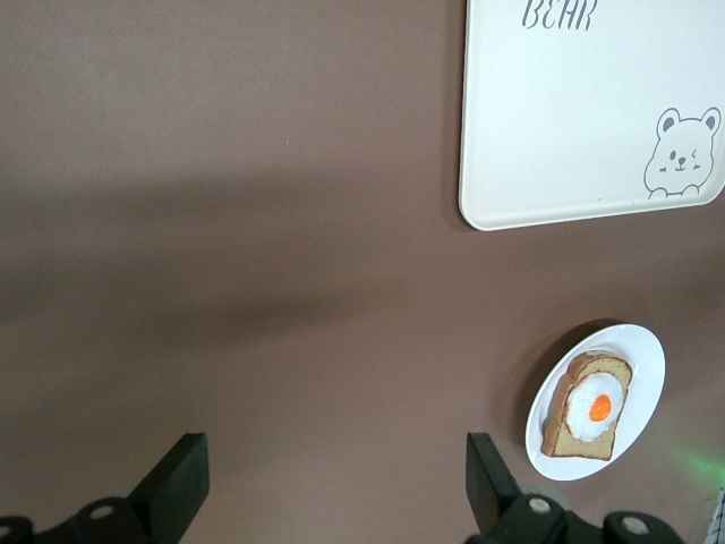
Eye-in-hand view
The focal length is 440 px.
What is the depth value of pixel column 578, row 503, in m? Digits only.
0.655

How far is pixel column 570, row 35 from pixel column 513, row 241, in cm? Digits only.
19.7

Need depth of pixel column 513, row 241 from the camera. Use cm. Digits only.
45.4

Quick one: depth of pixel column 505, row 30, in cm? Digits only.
37.7

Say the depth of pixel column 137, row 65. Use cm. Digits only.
29.1

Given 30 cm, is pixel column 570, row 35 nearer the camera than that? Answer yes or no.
no

